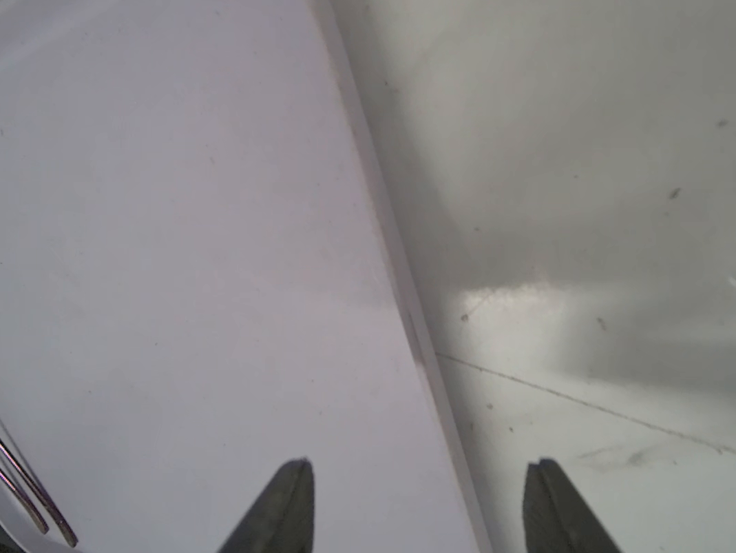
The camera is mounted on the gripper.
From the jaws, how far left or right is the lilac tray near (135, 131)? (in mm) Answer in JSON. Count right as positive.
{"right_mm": -85}
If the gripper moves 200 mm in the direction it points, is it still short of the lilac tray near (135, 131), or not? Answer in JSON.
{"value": false}
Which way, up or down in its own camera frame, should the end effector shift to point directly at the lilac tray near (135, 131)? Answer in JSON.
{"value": "up"}
